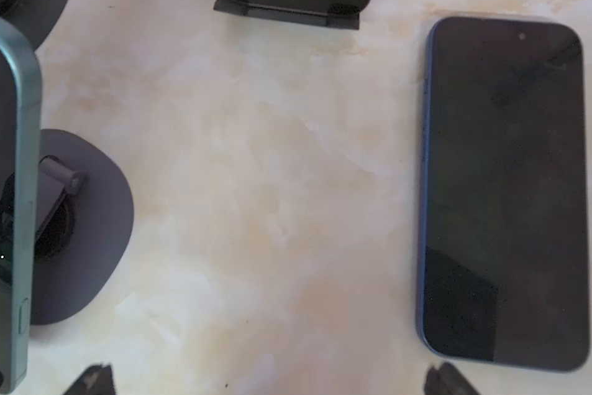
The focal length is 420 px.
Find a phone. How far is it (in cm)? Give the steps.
Pixel: (502, 229)
Endpoints: (420, 193), (586, 193)
Size in pixels = 586 - 420 = 166 px
Actual size ≈ 7.3 cm
Distance = focal length × actual size / size in pixels = 420 × 7.3 / 166 = 18.5 cm
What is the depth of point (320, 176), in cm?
20.2
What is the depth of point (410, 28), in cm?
21.5
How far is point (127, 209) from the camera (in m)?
0.202
